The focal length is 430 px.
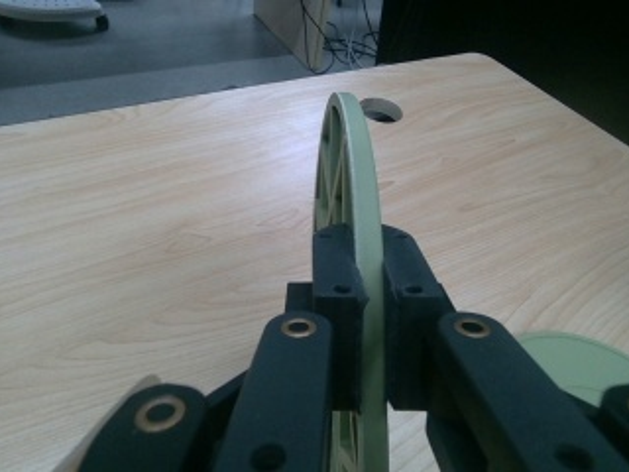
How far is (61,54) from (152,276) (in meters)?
1.610

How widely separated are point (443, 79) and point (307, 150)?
24.4cm

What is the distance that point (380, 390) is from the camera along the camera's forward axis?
8.2cm

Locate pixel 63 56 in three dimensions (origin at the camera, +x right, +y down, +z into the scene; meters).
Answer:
(-0.890, -0.639, 1.506)

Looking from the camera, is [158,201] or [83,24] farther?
[83,24]

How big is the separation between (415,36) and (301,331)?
1447mm

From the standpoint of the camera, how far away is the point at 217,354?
9.93 inches

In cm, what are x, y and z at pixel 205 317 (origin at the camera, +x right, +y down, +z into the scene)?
(-6.8, 5.1, 26.7)

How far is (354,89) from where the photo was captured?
1.591 feet

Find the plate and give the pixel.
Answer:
(350, 168)

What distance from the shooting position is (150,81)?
1469mm

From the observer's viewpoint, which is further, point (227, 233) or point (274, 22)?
point (274, 22)

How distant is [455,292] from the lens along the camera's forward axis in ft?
1.009

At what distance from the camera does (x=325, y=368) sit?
63mm

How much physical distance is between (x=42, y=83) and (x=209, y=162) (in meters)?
1.361

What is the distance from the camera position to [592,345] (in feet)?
0.930

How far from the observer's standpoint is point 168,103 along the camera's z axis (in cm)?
41.7
